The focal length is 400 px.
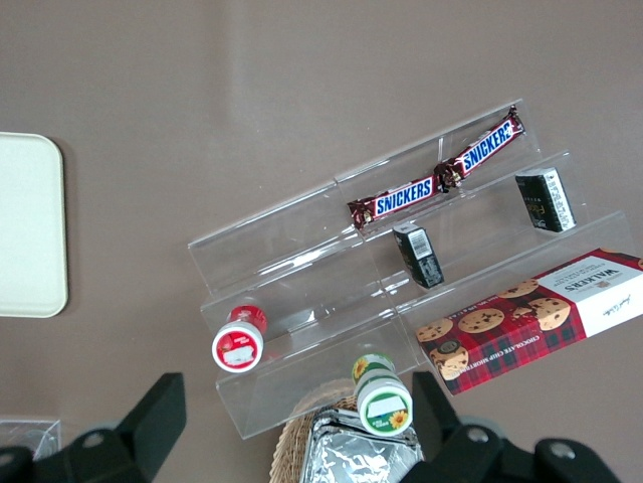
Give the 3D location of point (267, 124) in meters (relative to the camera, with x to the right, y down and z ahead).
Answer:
(-0.084, -0.160, 0.556)

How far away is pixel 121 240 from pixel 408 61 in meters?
0.47

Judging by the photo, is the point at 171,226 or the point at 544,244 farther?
the point at 171,226

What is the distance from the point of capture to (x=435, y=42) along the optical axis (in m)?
0.56

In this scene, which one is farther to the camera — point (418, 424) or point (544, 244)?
point (544, 244)

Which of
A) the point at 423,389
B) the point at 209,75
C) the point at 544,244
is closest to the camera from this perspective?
the point at 423,389

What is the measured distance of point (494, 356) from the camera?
37.1 centimetres

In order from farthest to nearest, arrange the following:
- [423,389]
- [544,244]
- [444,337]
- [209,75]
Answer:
[209,75]
[544,244]
[444,337]
[423,389]

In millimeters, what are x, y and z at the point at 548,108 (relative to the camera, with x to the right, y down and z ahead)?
(316, -187, 576)

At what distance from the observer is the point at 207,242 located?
0.57 metres

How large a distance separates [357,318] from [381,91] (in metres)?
0.32

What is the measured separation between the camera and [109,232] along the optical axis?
56.4 centimetres

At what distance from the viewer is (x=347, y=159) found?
568mm

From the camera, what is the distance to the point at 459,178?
0.51m

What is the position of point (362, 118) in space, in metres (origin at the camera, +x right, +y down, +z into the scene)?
(0.049, -0.170, 0.562)

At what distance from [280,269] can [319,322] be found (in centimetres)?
9.9

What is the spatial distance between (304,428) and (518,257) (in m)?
0.36

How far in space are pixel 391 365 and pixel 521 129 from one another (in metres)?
0.36

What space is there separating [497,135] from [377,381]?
1.167ft

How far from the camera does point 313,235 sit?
578 millimetres

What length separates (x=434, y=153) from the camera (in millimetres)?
572

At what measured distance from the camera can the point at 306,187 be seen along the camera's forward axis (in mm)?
568

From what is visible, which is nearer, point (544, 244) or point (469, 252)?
point (544, 244)
